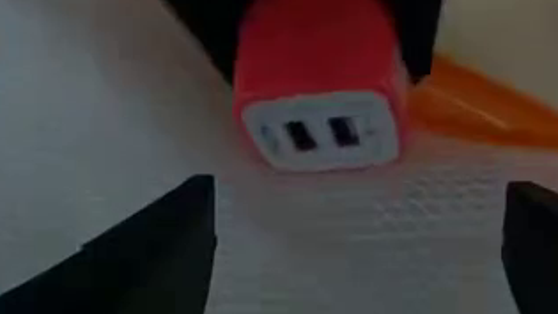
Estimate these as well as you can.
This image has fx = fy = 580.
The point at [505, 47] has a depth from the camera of 0.153 metres.
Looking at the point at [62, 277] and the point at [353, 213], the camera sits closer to the point at [62, 277].
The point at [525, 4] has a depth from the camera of 0.157 metres.
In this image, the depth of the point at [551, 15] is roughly 0.155 metres.
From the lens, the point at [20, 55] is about 0.157 metres away.
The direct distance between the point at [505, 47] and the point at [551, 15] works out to 0.017 metres.
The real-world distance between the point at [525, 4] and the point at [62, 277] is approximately 0.142 metres.
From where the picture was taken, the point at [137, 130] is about 0.150 metres away.
